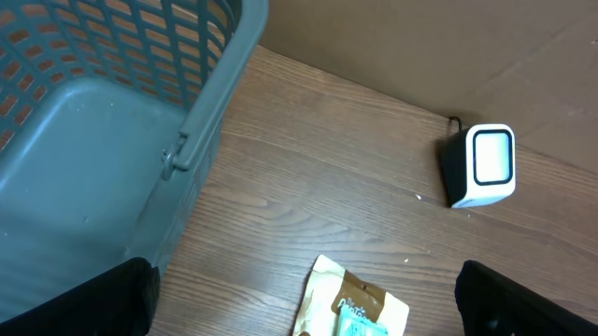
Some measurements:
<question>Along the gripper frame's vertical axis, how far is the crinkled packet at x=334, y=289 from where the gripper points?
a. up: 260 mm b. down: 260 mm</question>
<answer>b</answer>
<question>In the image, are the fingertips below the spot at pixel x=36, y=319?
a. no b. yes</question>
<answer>a</answer>
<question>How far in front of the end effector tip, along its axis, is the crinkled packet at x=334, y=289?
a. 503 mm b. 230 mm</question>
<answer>b</answer>
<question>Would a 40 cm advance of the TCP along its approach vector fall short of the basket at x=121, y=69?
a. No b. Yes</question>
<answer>a</answer>
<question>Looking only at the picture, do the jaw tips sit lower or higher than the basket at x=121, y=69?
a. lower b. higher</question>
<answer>a</answer>
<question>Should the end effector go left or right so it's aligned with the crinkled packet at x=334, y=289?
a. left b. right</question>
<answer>b</answer>
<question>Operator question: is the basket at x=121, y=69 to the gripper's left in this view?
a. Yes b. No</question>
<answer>a</answer>
